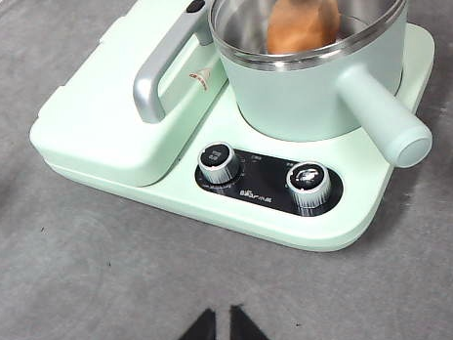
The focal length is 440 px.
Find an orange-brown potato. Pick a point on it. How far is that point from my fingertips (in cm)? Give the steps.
Where the fingertips would meet: at (224, 323), depth: about 12.3 cm
Orange-brown potato: at (302, 24), depth: about 35.3 cm
Forward = object depth - fingertip depth = 35.3 - 12.3 = 23.0 cm
Right of the fingertips: about 6.4 cm
Down from the fingertips: about -18.4 cm
Distance = sqrt(forward^2 + right^2 + down^2) = sqrt(23.0^2 + 6.4^2 + (-18.4)^2) = 30.1 cm
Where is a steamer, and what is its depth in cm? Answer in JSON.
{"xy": [309, 93], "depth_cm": 33.9}
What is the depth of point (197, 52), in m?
0.432
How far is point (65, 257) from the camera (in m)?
0.469
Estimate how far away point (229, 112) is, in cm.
43.6
